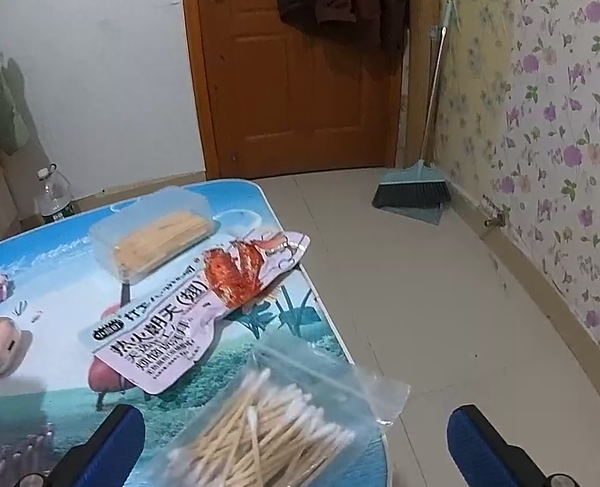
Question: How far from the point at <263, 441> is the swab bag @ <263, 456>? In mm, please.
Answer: ~7 mm

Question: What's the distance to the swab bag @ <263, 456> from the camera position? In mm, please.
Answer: ~126 mm

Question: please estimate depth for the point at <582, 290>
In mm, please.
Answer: ~797 mm

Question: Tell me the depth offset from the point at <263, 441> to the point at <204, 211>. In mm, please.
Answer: ~194 mm

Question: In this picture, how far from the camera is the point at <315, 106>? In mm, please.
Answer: ~1547 mm

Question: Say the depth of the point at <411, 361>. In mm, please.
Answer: ~848 mm

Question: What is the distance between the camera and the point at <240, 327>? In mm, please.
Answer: ~208 mm

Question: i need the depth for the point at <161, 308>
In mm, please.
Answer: ~213 mm

